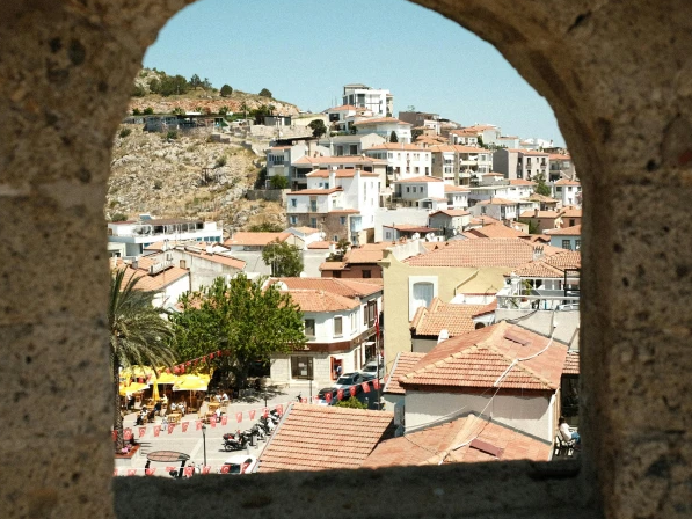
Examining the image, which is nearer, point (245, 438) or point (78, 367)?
point (78, 367)

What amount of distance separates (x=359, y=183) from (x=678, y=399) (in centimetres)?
5027

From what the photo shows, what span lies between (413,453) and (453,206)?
4992cm

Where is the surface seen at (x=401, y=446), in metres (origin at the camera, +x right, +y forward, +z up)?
(0.63, 9.04, -2.14)

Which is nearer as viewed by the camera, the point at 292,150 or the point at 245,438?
the point at 245,438

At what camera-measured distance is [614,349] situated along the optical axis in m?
2.08

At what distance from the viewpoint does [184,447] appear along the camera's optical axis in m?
20.5

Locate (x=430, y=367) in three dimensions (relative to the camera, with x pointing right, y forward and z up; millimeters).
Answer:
(1103, 10338, -1416)

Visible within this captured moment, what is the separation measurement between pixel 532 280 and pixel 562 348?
9.62 meters

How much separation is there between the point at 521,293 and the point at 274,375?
14.7 m

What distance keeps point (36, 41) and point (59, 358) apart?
2.33 feet

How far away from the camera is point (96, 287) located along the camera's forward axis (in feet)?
6.03

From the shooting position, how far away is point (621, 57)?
2.01m

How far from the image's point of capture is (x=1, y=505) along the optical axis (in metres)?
1.74

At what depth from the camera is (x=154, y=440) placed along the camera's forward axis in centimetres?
2115

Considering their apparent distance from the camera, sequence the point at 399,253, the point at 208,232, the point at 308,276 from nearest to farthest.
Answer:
the point at 399,253
the point at 308,276
the point at 208,232

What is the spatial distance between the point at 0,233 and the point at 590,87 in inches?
57.8

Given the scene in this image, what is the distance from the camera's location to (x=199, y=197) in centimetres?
6869

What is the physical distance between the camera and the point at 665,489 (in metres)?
2.07

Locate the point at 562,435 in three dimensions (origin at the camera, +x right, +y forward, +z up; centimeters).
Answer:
(223, 820, -181)

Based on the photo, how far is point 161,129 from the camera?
7922 centimetres

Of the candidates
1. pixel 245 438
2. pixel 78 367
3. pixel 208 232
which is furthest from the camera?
pixel 208 232
